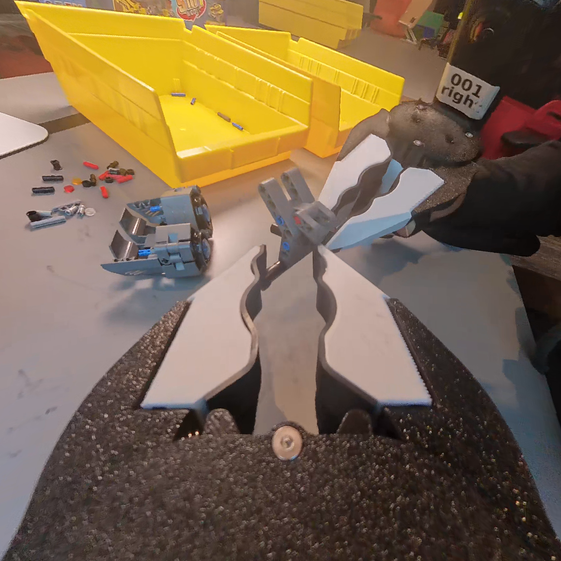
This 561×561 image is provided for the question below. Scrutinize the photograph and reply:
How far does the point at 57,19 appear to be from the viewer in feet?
1.110

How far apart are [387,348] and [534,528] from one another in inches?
1.62

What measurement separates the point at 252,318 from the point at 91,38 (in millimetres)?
493

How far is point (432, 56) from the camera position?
1160mm

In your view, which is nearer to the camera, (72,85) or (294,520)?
(294,520)

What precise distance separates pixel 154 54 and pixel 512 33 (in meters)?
0.489

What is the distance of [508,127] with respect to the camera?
2.530 ft

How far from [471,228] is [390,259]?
12.6 cm

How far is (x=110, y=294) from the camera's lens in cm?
20.9

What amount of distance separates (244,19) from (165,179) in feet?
2.813

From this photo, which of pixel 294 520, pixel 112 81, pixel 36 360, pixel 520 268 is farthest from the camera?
pixel 520 268

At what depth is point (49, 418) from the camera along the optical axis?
15.5 cm

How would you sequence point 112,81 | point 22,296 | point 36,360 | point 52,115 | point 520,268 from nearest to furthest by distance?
point 36,360 < point 22,296 < point 112,81 < point 520,268 < point 52,115

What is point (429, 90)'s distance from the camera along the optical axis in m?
0.635

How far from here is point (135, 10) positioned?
1.506ft

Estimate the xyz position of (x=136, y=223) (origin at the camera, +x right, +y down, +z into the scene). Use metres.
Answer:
(-0.123, -0.050, 0.237)

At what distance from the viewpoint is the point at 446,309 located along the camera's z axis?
251 millimetres

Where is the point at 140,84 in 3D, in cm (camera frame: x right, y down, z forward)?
(-11.2, -16.0, 22.0)

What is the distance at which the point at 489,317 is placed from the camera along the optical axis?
252mm

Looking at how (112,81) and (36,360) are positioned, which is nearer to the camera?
(36,360)

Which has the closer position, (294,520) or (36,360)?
(294,520)

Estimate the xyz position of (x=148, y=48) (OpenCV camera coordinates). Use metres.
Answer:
(-0.202, -0.360, 0.416)

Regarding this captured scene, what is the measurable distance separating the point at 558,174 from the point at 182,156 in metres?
0.397
